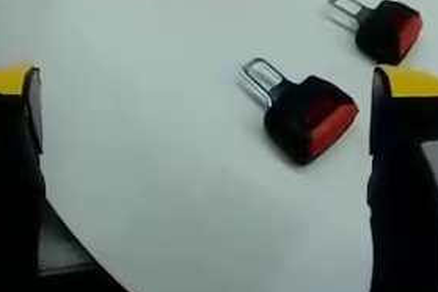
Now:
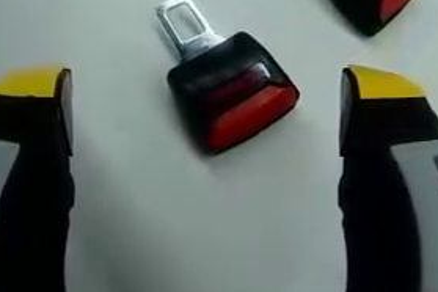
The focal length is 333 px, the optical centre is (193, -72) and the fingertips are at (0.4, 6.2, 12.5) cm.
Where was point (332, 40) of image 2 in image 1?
[365, 75]
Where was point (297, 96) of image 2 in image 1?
[356, 112]
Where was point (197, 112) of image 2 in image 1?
[291, 136]
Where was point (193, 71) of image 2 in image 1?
[288, 104]
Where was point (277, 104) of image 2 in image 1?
[345, 118]
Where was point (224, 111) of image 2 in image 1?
[314, 127]
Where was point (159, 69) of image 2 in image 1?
[249, 113]
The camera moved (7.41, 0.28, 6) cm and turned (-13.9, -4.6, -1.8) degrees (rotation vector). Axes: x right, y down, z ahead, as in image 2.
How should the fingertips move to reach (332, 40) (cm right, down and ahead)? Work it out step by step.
Same point in image 1: (365, 75)
Lens distortion: too large to triangulate
Depth by eye ~ 17.7 cm
Right of the camera ~ 8.2 cm
Down from the camera ~ 6.6 cm
From the fingertips = (right, down, depth) - fingertips = (8.2, 6.6, 17.7) - (0.4, 6.2, 12.5) = (7.8, 0.4, 5.2) cm
Between the fingers? no
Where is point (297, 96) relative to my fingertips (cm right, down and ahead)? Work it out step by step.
Same point in image 1: (356, 112)
Lens distortion: too large to triangulate
Depth by eye ~ 13.5 cm
Right of the camera ~ 4.8 cm
Down from the camera ~ 7.8 cm
From the fingertips = (right, down, depth) - fingertips = (4.8, 7.8, 13.5) - (0.4, 6.2, 12.5) = (4.4, 1.6, 1.0) cm
Between the fingers? maybe
